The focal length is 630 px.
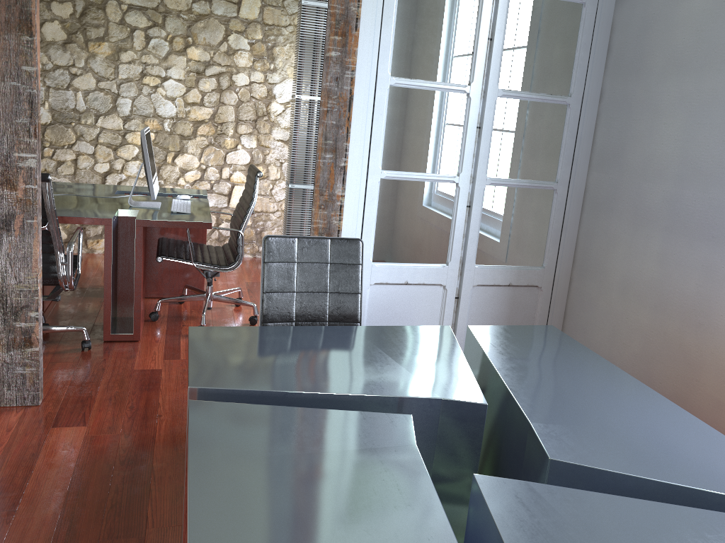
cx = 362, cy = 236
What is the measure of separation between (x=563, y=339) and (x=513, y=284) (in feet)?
2.84

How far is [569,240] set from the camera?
3303 millimetres

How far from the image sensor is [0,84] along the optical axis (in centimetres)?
254

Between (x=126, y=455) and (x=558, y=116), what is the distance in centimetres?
252

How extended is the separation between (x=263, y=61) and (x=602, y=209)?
3.49 metres

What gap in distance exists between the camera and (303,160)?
9.26 ft

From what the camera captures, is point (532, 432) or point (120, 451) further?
point (120, 451)

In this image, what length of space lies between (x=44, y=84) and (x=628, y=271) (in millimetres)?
4660

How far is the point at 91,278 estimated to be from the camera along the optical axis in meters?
4.79

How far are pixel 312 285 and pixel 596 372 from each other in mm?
1142

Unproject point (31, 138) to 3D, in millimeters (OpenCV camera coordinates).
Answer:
(-1379, -407, 2612)

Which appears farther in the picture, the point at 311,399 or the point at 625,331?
the point at 625,331

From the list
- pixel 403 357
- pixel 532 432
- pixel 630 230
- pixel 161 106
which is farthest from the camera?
pixel 161 106

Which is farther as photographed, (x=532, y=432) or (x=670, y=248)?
(x=670, y=248)

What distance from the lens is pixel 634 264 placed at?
2.89m

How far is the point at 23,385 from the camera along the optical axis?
9.25 ft

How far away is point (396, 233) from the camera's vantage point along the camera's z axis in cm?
305

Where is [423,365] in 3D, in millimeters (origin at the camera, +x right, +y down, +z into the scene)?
(197, 421, 2036)

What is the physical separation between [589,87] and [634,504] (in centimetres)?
227

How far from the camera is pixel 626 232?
9.67ft

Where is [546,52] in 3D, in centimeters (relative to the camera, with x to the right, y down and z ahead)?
(89, -90, 305)

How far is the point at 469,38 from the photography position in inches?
116

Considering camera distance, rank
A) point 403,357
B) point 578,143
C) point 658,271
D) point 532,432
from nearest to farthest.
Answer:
point 532,432, point 403,357, point 658,271, point 578,143
